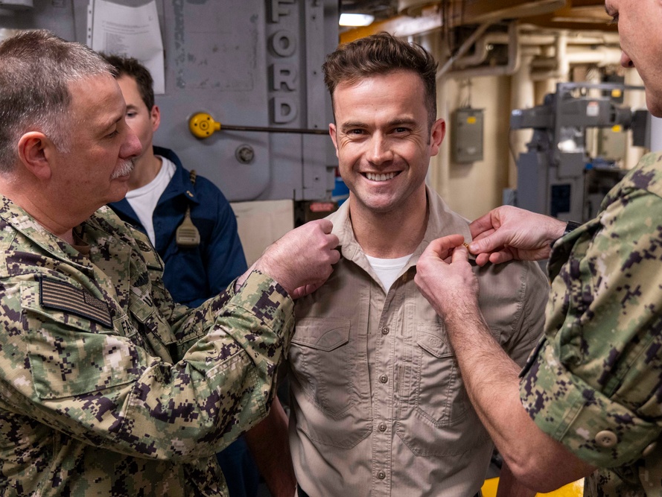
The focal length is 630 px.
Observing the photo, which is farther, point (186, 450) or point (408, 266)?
point (408, 266)

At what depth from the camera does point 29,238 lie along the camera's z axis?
118 cm

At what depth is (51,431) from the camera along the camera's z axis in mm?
1214

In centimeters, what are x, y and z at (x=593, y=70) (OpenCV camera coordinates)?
(349, -237, 836)

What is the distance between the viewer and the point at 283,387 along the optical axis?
8.91 ft

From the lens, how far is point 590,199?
5562 millimetres

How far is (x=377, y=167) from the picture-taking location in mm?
1549

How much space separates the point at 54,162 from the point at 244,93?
1.55 meters

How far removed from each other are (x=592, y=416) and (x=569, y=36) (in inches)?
318

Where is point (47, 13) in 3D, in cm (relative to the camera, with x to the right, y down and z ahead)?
(-106, -88, 232)

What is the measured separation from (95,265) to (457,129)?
697 centimetres

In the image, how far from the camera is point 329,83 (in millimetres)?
1653

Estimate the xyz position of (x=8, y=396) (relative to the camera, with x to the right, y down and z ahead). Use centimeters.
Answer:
(-58, 27, 112)

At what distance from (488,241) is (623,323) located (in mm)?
658

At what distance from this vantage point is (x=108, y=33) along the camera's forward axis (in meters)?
2.40

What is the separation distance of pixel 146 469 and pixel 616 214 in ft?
3.39

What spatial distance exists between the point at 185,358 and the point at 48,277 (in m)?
0.31

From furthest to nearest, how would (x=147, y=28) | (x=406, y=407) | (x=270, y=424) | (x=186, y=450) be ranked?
1. (x=147, y=28)
2. (x=270, y=424)
3. (x=406, y=407)
4. (x=186, y=450)

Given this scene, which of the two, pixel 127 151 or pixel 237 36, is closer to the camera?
pixel 127 151

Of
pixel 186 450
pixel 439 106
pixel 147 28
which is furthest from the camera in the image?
pixel 439 106

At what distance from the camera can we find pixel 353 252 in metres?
1.60

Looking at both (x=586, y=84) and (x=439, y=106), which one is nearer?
(x=586, y=84)

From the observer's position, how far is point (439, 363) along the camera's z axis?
59.0 inches
